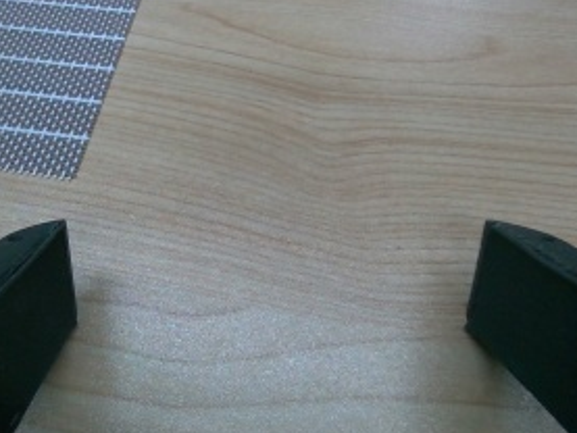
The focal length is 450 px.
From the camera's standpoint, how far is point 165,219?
0.354 feet

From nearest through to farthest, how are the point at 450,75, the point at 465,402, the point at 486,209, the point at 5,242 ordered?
the point at 5,242 → the point at 465,402 → the point at 486,209 → the point at 450,75

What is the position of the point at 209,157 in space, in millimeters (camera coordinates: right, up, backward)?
(-21, 16, -117)

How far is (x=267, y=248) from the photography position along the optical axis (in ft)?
0.353

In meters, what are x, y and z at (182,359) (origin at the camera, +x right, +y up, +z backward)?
(-0.022, -0.030, -0.094)

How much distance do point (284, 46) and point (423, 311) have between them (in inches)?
3.39

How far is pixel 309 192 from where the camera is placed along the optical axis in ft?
0.381

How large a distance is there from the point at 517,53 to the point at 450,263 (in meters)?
0.078

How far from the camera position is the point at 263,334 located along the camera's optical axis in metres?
0.098

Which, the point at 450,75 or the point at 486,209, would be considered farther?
the point at 450,75

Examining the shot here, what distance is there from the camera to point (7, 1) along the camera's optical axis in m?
0.136

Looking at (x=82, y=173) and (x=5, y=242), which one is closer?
(x=5, y=242)

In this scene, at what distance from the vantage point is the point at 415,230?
11.5 cm

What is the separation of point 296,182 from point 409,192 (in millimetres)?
29

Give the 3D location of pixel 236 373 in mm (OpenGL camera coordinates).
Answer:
(-11, -33, -94)

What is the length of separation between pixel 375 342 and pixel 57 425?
0.068 metres

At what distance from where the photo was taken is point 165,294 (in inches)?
3.91

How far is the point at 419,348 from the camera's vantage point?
0.101 meters

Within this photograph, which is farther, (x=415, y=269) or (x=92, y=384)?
(x=415, y=269)

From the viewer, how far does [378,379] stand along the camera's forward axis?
0.097 meters

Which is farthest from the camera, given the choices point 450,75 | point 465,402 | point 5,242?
point 450,75

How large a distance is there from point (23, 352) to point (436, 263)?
0.290 feet

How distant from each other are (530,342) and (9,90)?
0.137 meters
